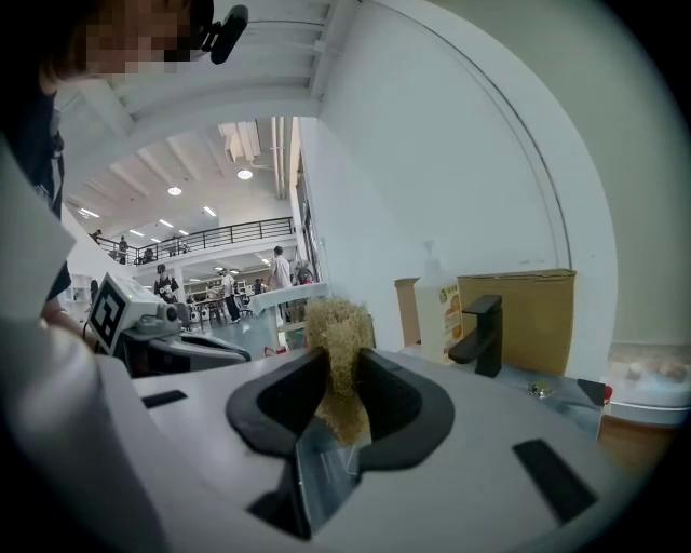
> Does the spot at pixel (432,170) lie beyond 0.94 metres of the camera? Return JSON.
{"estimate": false}
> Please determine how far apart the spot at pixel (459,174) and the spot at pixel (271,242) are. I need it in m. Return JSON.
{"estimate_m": 6.718}
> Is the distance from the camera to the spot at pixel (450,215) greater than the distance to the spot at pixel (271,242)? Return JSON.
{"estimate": false}
